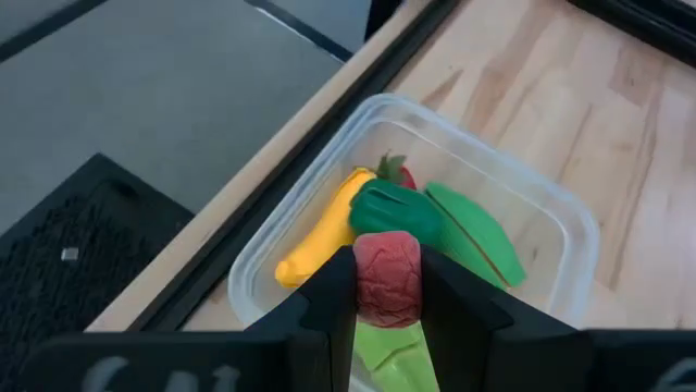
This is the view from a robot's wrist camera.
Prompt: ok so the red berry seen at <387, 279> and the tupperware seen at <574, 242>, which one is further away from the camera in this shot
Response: the tupperware

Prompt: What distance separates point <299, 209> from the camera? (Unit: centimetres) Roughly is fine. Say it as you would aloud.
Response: twenty-one centimetres

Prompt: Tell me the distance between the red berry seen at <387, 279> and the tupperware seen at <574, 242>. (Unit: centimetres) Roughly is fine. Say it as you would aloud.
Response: eighteen centimetres

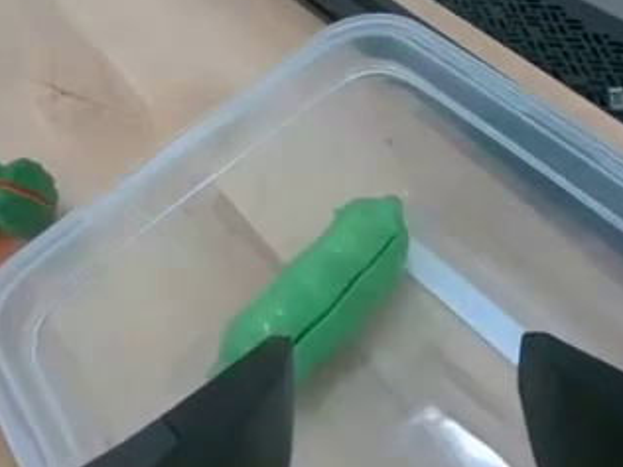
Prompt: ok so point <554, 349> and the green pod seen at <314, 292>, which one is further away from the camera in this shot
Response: the green pod seen at <314, 292>

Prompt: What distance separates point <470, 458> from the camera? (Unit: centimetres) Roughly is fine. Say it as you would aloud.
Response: twenty centimetres

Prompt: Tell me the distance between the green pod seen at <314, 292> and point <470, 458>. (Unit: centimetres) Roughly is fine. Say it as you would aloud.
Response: seven centimetres

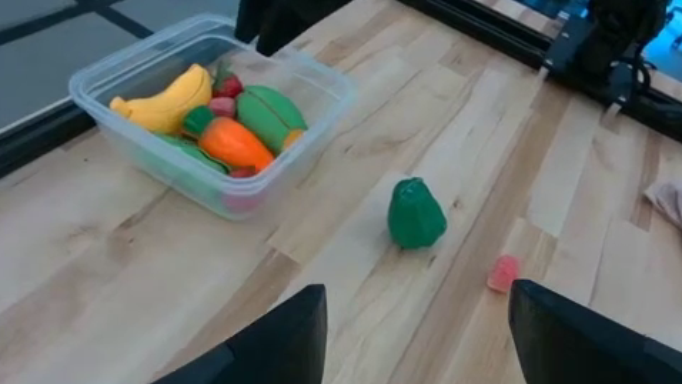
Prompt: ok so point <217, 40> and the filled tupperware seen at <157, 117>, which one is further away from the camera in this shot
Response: point <217, 40>

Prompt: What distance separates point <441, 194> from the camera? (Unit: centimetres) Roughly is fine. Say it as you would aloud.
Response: forty-five centimetres

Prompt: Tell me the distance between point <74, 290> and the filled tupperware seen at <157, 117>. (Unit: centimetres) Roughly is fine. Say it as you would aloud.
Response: fifteen centimetres

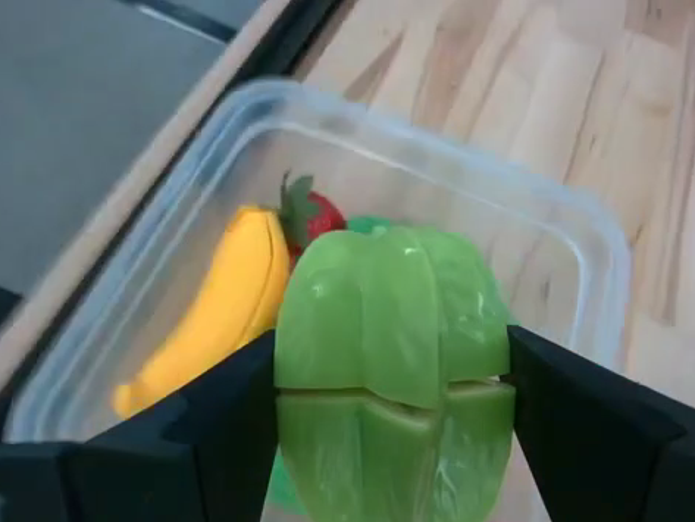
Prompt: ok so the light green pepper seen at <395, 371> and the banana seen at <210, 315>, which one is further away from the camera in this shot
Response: the banana

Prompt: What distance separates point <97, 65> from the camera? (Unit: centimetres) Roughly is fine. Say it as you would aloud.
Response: one hundred thirty-five centimetres

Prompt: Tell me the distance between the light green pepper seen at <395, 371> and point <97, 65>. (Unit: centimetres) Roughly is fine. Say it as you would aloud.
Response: one hundred fifty-seven centimetres

